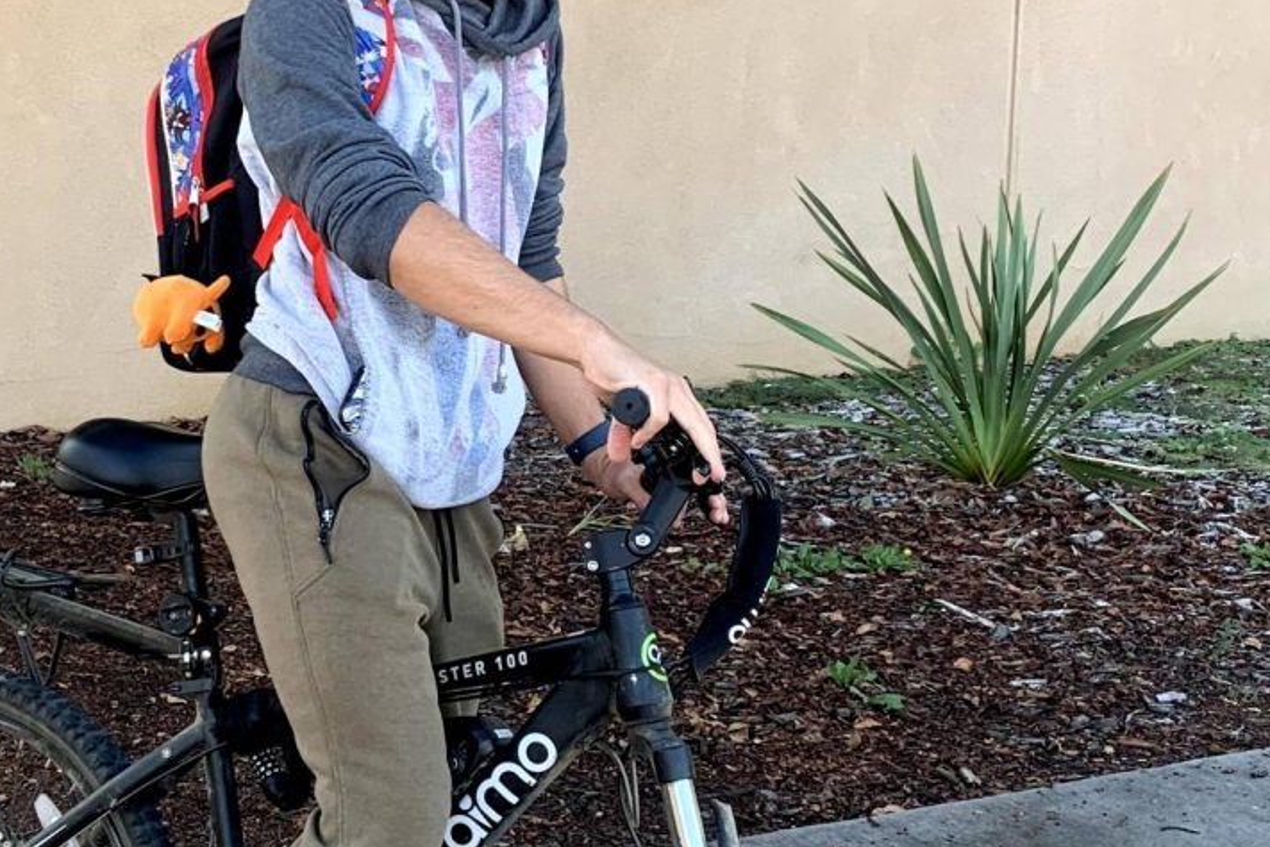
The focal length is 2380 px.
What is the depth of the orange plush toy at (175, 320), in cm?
286.1
